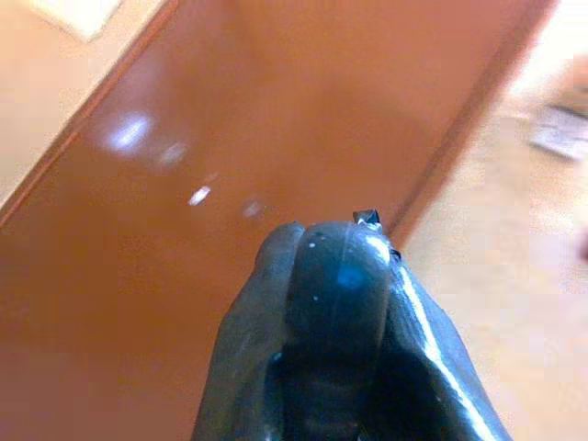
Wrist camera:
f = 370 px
From where the picture was taken, the spot at (375, 349) is about 58 millimetres away.
In camera coordinates, the spot at (506, 62) has a depth of 851 millimetres.
Measured from the camera, the spot at (221, 334) is 69 millimetres away.
In this image, the depth of the spot at (31, 197) is roughly 903 millimetres.
The spot at (37, 175) sits 916 millimetres from the camera.
Of the spot at (367, 261) and the spot at (44, 167), the one sitting further away is the spot at (44, 167).
